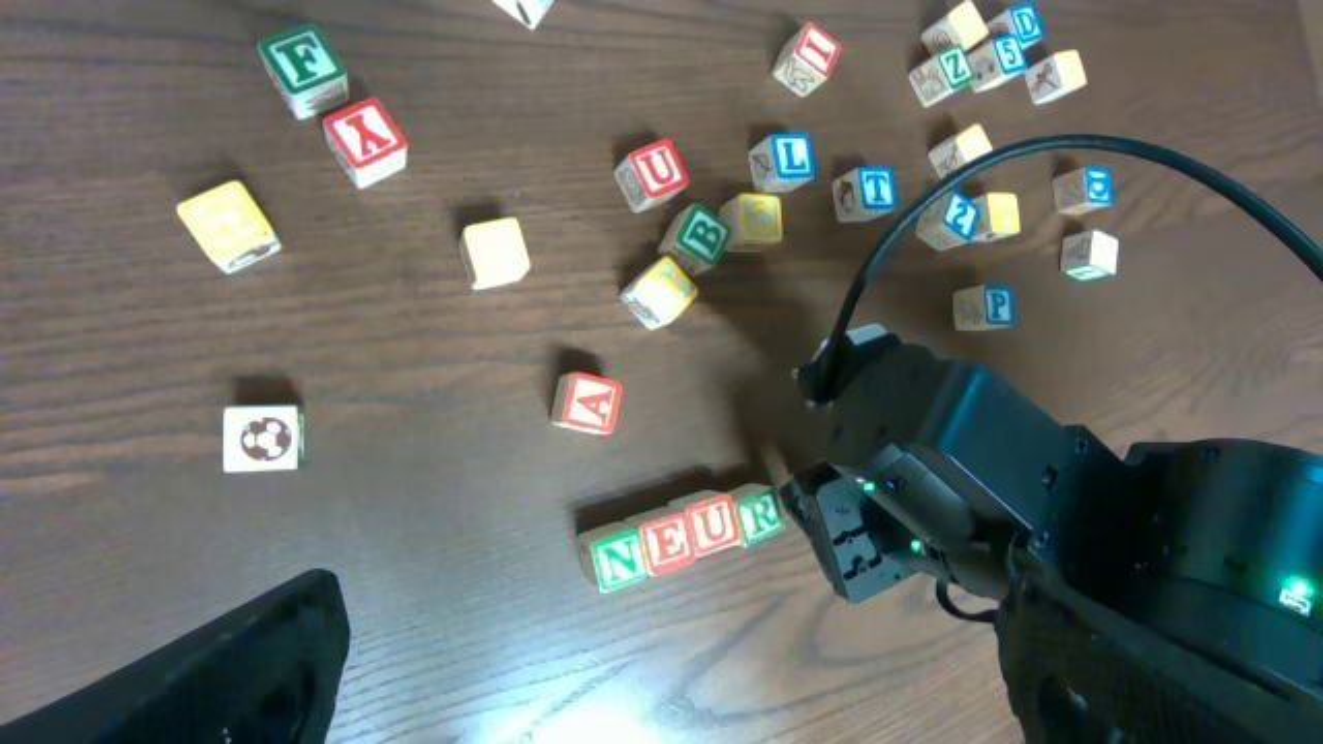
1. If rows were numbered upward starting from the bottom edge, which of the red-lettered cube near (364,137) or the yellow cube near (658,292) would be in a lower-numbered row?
the yellow cube
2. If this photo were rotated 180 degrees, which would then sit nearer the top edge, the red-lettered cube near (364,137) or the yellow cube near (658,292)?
the yellow cube
